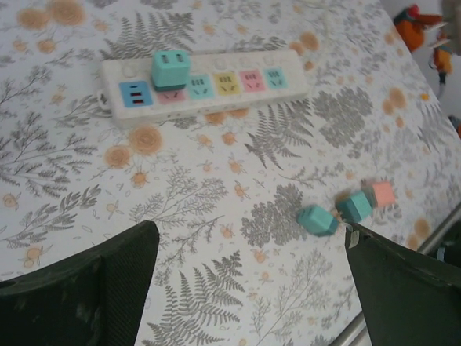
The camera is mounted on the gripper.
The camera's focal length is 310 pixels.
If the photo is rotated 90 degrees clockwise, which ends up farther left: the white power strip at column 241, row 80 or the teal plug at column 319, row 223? the teal plug
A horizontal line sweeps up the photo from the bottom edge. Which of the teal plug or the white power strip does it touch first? the teal plug
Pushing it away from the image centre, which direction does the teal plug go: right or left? right
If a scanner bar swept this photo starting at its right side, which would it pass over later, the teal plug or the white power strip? the white power strip
